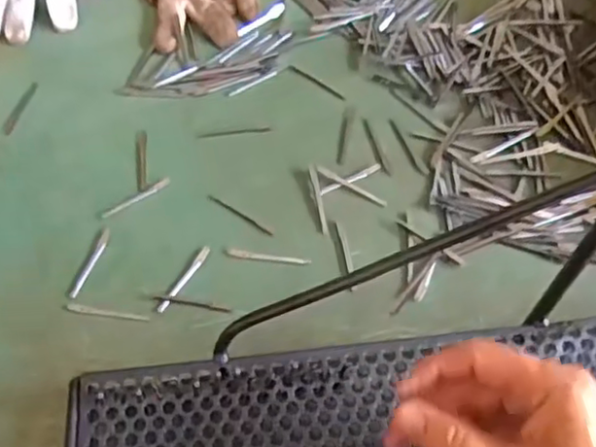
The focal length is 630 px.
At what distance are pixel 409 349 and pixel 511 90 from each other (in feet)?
1.025

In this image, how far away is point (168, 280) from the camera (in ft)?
1.652

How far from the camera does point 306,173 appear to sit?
0.560 m

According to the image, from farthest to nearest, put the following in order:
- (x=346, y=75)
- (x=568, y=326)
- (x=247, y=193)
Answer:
1. (x=346, y=75)
2. (x=247, y=193)
3. (x=568, y=326)

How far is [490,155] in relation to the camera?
1.875ft

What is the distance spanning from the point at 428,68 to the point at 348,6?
11.8 centimetres

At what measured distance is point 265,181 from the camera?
56.2cm

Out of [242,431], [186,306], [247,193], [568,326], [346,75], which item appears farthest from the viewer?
[346,75]

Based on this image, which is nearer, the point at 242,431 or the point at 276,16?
the point at 242,431

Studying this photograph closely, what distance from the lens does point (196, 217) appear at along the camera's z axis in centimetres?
54.1

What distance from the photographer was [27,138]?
1.903ft

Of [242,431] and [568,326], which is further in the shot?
[568,326]

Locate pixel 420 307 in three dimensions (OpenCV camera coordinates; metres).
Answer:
(0.094, 0.065, 0.491)

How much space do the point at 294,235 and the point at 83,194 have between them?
7.44 inches

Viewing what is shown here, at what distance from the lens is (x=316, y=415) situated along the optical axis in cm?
38.1

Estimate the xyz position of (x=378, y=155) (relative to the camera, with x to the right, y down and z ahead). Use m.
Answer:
(0.071, -0.059, 0.572)

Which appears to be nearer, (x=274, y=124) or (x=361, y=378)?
(x=361, y=378)

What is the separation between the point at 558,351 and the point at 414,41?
0.355 metres

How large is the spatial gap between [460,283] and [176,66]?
0.352 metres

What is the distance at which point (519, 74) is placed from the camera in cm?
61.8

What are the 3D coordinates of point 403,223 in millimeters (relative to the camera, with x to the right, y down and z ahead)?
(87, 1, 530)

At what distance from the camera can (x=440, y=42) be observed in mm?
640

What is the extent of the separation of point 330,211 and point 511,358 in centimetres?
26.7
